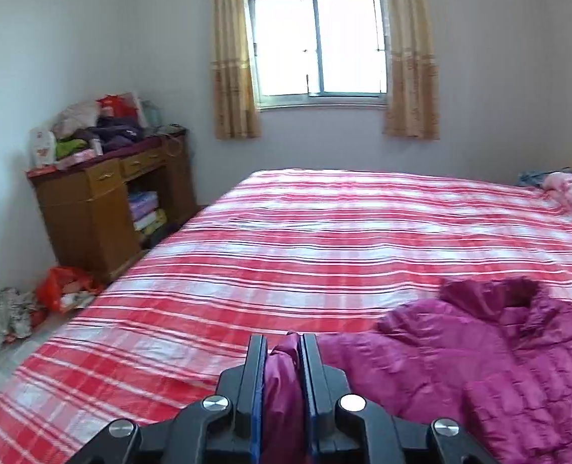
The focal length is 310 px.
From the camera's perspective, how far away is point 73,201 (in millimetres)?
1407

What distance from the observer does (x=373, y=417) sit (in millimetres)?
63

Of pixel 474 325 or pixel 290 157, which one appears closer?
pixel 474 325

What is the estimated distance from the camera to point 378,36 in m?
1.824

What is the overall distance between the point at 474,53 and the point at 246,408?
2.409m

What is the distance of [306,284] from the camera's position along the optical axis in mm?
555

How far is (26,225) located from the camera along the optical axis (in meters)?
1.417

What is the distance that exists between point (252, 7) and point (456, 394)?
2559 mm

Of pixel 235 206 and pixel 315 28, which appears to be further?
pixel 315 28

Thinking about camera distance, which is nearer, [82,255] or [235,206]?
[235,206]

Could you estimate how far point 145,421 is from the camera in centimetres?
28.1

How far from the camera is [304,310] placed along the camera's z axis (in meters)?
0.488

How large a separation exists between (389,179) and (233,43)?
59.93 inches

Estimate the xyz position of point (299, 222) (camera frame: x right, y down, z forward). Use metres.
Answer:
(0.036, -0.026, 0.836)

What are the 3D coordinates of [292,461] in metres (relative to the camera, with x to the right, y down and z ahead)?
(0.002, 0.068, 0.073)

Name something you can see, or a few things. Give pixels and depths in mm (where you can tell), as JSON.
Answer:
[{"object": "sleeve", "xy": [281, 415], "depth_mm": 79}, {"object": "window", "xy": [319, 47]}, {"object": "bed", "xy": [186, 289], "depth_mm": 549}, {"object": "wooden desk", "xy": [110, 203], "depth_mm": 1537}]

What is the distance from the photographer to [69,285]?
1.410m

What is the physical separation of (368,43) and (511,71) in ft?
3.507
